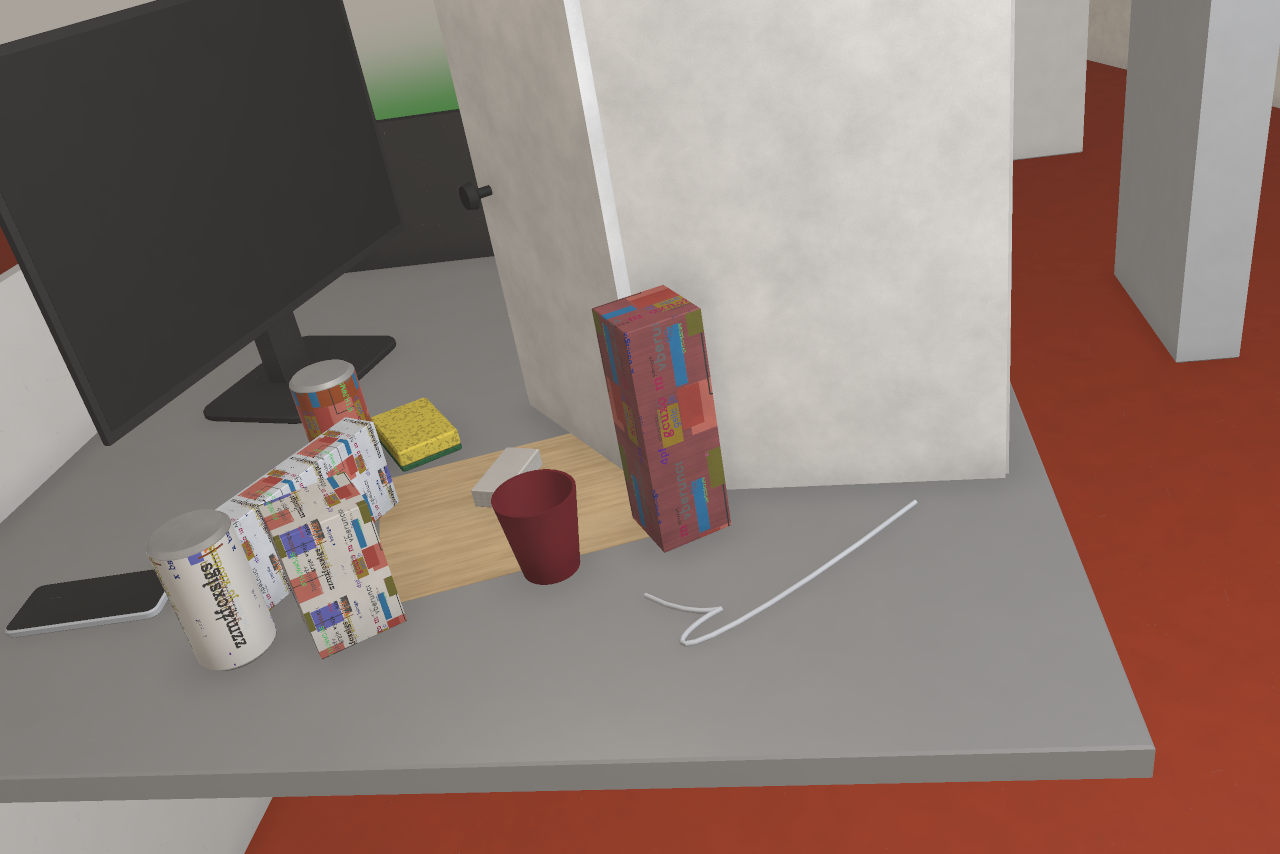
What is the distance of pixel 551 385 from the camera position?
44.20 inches

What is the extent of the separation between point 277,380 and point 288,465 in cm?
41.1

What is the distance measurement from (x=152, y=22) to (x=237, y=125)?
148 mm

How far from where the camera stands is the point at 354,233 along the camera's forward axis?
4.767 feet

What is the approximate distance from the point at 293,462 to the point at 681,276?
39.4cm

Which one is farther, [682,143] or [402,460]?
[402,460]

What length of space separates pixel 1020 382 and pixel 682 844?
139.1 centimetres

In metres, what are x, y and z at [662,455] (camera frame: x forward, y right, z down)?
(0.883, 0.019, 0.024)

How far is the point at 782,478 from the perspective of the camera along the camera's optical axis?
979mm

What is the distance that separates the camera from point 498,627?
2.868ft

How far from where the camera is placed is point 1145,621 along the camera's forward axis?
1690 millimetres

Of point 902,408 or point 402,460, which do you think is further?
point 402,460

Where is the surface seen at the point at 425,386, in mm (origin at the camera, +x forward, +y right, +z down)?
(1296, -260, -49)

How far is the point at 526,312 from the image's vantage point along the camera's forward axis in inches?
43.36

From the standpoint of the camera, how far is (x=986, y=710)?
716 millimetres

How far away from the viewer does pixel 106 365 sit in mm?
1076

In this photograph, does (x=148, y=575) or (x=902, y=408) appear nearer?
(x=902, y=408)
